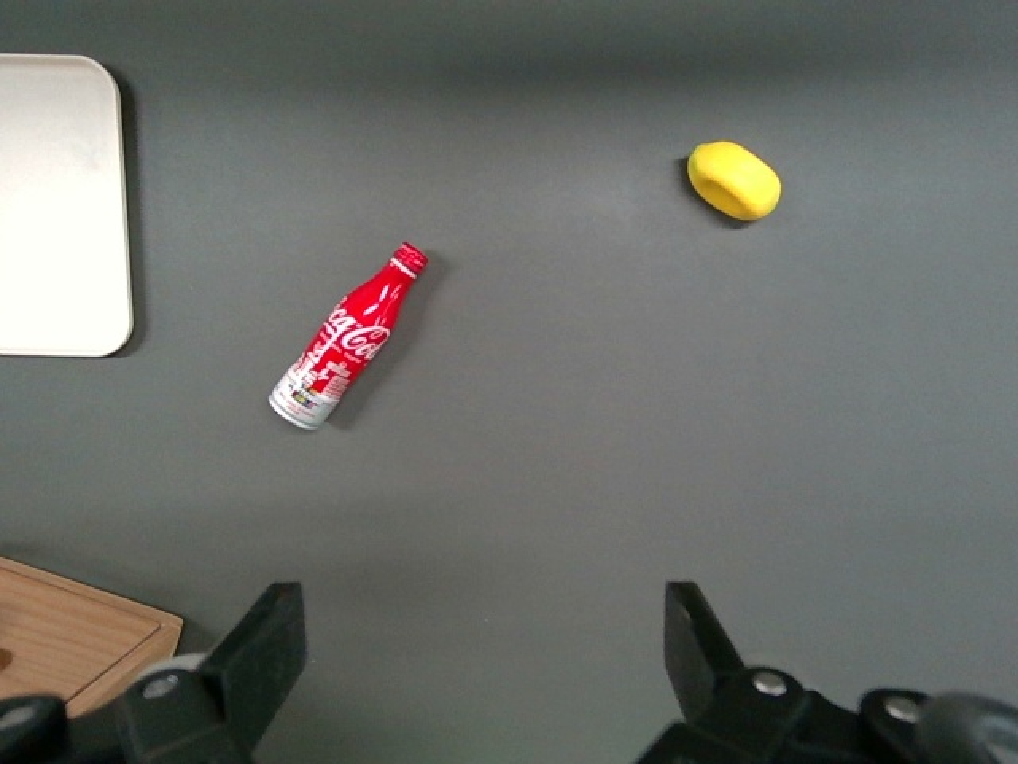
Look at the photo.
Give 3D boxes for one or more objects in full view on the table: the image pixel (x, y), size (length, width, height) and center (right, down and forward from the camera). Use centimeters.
1. yellow lemon: [727, 175], [8.0, 4.7, 6.1], [19.3, -17.5, 53.8] cm
2. red coca-cola bottle: [358, 327], [20.1, 5.4, 4.3], [-14.5, -4.0, 57.3] cm

